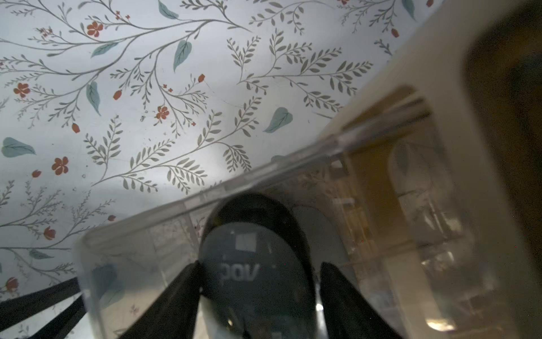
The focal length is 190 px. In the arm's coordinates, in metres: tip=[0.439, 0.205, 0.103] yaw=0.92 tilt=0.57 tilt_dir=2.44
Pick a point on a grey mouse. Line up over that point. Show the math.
Grey mouse: at (251, 235)
Where the gripper would land: (264, 274)
Gap right in the picture ≈ -0.006 m
Gap up in the picture ≈ 0.022 m
Picture right, in the arm's axes = (cos(yaw), sin(yaw)) = (cos(0.92), sin(0.92)) = (0.606, 0.796)
Picture up, in the arm's axes = (-sin(yaw), cos(yaw)) = (-0.796, 0.606)
Move = gap right × picture right + gap up × picture up = -0.006 × (0.606, 0.796) + 0.022 × (-0.796, 0.606) = (-0.021, 0.009) m
Target = tip + move = (0.439, 0.205) + (-0.021, 0.009) = (0.418, 0.214) m
Distance to move = √((-0.021)² + 0.009²) = 0.023 m
Lined up already (within 0.02 m)? 0.023 ≥ 0.02, so no
